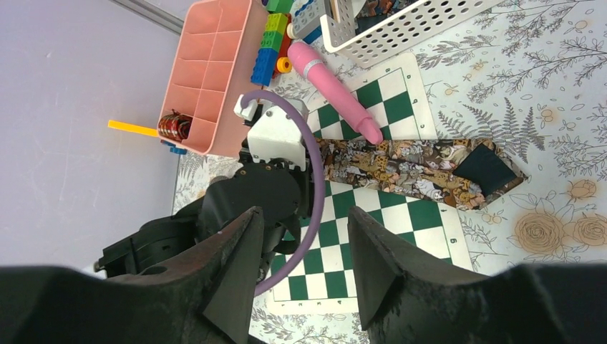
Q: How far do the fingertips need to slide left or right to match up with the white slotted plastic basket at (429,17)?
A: right: 14.7 cm
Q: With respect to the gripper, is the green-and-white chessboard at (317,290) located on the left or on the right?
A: right
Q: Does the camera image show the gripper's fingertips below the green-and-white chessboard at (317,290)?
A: no
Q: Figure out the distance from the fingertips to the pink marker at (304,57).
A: 40.6 cm
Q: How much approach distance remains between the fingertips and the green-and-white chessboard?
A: 8.5 cm
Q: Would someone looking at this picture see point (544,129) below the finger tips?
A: no
